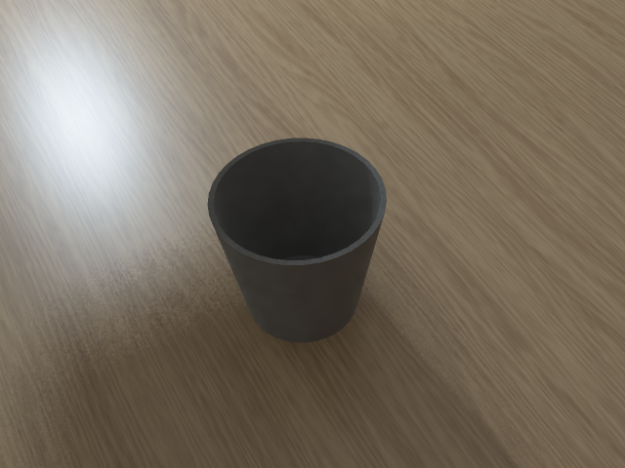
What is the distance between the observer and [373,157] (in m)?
0.577

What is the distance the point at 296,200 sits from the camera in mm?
490

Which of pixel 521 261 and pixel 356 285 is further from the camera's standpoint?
pixel 521 261

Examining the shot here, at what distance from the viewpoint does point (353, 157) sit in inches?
18.04

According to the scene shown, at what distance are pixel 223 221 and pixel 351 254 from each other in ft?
0.250

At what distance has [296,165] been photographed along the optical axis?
0.475 metres

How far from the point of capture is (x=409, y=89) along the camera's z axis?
625mm

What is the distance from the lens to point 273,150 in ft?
1.533

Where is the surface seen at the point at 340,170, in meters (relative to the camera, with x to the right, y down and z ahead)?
(0.015, -0.035, 0.469)

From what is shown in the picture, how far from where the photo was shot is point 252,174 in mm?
469

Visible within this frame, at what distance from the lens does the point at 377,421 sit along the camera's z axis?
443 mm

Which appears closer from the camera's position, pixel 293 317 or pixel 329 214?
pixel 293 317

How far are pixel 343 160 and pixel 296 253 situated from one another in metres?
0.076

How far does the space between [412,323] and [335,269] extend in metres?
0.086

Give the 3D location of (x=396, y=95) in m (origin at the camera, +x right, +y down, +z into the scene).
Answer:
(0.061, -0.100, 0.621)

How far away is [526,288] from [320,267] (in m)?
0.149

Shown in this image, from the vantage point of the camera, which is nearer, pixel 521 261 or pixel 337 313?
pixel 337 313
